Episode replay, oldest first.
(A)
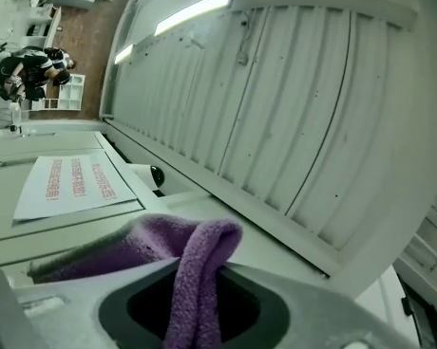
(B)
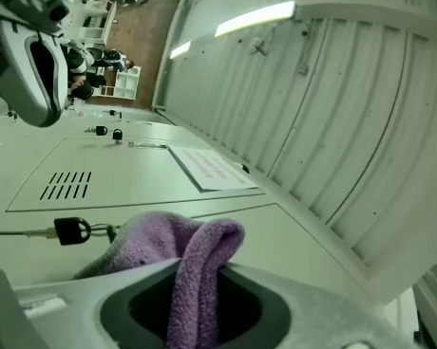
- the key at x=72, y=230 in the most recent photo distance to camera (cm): 7
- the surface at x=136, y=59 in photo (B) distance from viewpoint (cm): 341
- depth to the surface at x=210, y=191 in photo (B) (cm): 24
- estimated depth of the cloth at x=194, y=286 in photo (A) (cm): 7
